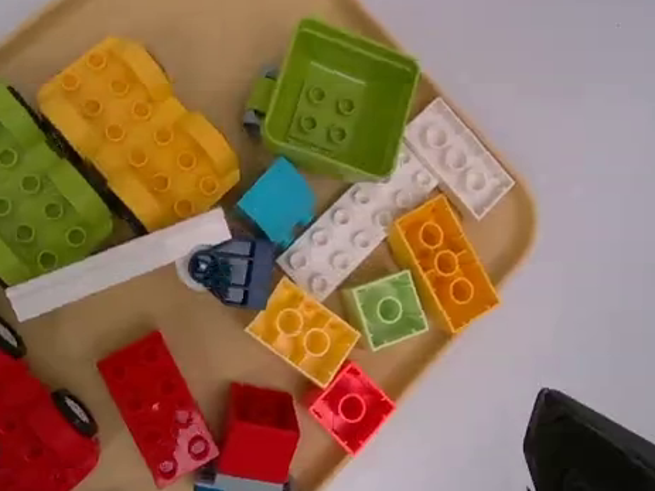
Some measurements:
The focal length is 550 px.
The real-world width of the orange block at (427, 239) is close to 35 millimeters.
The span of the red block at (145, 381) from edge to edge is 31 millimeters.
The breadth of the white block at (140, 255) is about 15 millimeters.
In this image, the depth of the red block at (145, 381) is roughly 251 millimeters.
